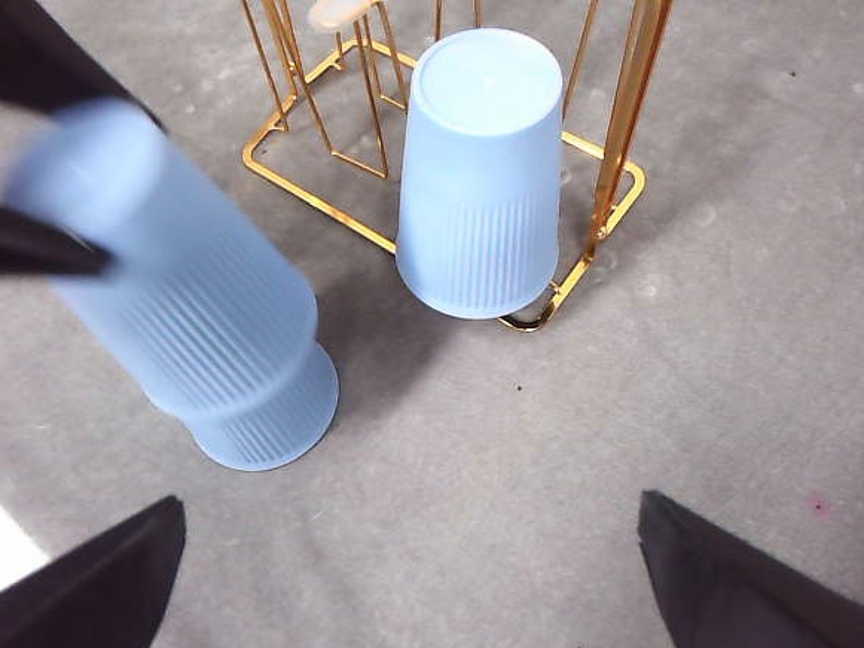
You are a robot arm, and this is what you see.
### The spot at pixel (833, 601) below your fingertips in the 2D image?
yes

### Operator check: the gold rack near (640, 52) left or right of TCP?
right

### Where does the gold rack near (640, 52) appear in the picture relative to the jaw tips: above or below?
above

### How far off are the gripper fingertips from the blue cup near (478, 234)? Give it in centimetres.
15 centimetres

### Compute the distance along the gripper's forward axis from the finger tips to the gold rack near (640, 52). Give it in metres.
0.18 metres

